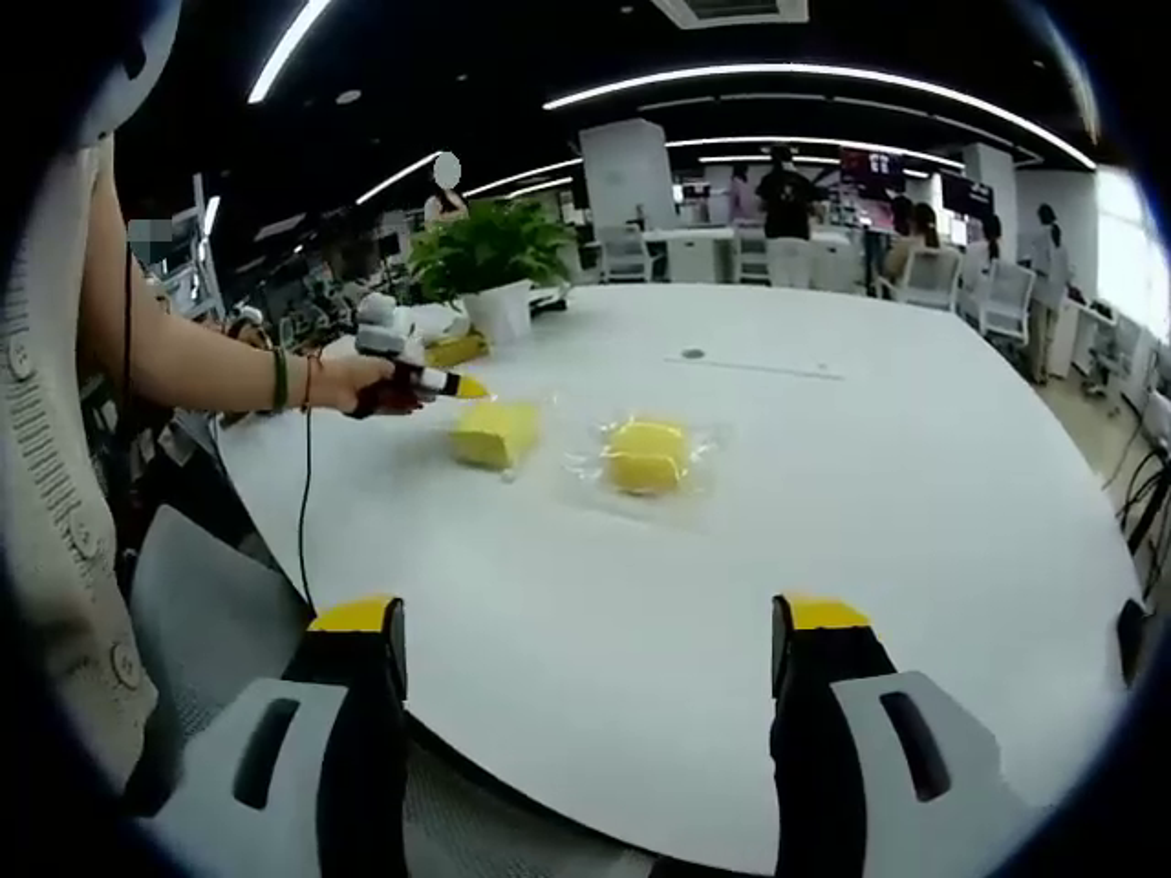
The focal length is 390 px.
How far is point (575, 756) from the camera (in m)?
0.16
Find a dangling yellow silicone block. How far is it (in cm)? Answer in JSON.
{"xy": [494, 434], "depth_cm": 40.6}
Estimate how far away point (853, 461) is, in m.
0.33
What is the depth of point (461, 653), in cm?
23.0
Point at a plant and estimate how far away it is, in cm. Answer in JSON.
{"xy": [505, 242], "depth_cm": 72.1}
